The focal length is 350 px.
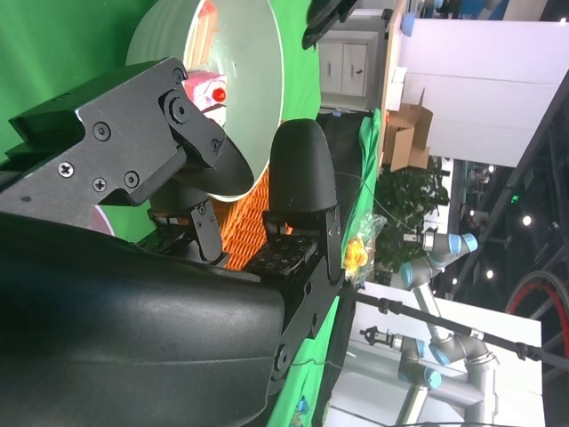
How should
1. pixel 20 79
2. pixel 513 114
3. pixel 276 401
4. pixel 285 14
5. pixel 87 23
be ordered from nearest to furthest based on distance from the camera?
pixel 20 79
pixel 87 23
pixel 285 14
pixel 276 401
pixel 513 114

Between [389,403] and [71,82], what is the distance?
71.11 inches

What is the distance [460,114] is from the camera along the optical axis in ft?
8.417

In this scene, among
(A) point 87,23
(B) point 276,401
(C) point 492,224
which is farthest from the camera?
(C) point 492,224

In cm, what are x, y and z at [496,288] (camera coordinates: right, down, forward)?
(312.1, 113.6, 511.3)

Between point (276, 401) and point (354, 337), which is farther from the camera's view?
point (354, 337)

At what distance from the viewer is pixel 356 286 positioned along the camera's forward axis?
1266mm

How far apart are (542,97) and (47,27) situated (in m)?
2.922

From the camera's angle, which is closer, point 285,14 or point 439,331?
point 285,14

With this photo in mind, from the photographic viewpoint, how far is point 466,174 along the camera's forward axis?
493.5 centimetres

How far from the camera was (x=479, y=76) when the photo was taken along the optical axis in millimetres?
2360

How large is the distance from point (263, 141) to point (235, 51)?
10.1 cm

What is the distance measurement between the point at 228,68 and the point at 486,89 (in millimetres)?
2591

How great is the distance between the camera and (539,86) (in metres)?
2.299

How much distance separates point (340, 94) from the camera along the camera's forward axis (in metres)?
2.442

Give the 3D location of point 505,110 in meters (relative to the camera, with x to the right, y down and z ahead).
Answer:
(1.568, -0.733, 2.461)

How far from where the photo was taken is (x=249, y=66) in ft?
1.258

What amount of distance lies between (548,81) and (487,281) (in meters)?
3.701

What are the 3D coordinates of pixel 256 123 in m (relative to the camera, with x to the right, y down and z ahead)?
(-0.036, -0.103, 0.400)

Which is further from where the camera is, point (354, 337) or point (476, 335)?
point (354, 337)

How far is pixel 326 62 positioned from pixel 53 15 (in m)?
2.323

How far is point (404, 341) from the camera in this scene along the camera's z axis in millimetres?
1445

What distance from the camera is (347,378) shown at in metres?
1.616
